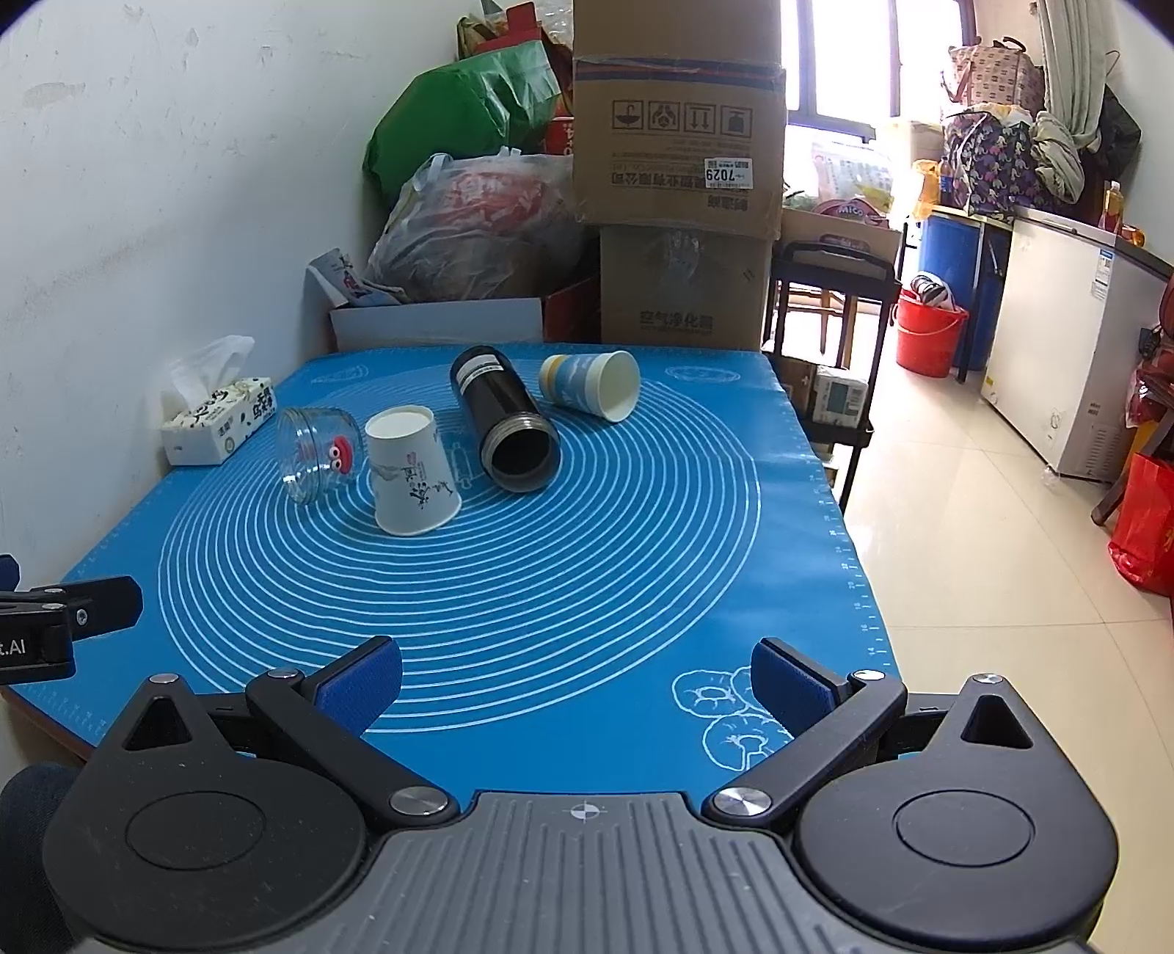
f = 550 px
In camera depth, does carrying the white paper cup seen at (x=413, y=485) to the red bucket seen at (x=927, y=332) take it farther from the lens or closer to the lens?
farther
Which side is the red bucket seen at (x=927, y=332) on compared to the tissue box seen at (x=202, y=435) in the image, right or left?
right
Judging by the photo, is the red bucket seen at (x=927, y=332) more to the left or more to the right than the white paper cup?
right
